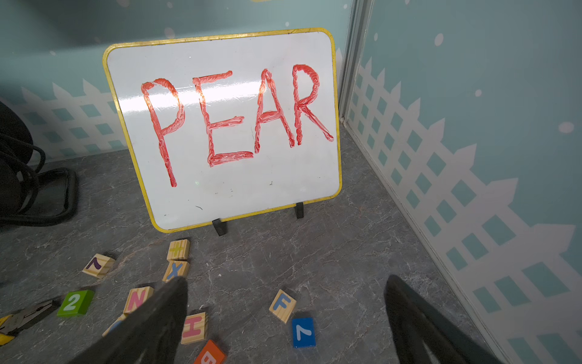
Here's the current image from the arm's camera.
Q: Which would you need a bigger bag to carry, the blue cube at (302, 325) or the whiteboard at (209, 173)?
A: the whiteboard
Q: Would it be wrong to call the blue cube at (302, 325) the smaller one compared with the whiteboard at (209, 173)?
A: no
